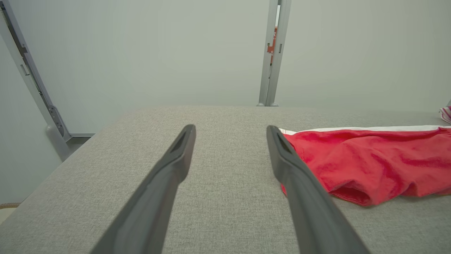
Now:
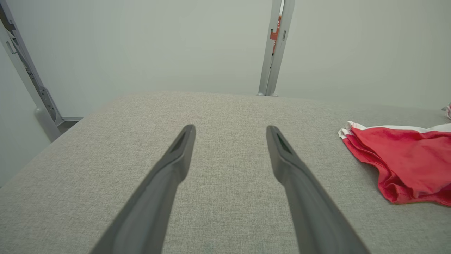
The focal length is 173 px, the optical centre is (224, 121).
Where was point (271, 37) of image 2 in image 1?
[268, 50]
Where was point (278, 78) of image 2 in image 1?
[276, 88]
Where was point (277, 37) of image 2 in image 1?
[274, 48]
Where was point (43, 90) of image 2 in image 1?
[52, 108]
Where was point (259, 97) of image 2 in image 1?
[259, 108]
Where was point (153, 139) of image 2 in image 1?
[162, 152]
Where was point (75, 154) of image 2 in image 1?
[91, 168]
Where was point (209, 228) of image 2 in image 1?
[218, 230]
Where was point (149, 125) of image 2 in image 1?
[158, 139]
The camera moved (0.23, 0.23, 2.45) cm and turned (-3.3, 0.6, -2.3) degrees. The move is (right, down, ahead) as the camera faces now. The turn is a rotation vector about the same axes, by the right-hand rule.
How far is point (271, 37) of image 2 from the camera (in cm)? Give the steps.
Match in image 1: (268, 50)
Lens distortion: small
Corrected for the turn = (268, 50) rotated by (3.3, -0.6, 2.3) degrees = (270, 40)
Disparity in y = 40 - 37 = 3 px, too small to triangulate
Depth by eye ≈ 65.6 cm
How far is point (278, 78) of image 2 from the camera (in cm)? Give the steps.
Match in image 1: (276, 88)
Lens distortion: small
Corrected for the turn = (276, 88) rotated by (3.3, -0.6, 2.3) degrees = (276, 80)
Disparity in x = 276 - 278 = -2 px, too small to triangulate
Depth by eye ≈ 74.2 cm
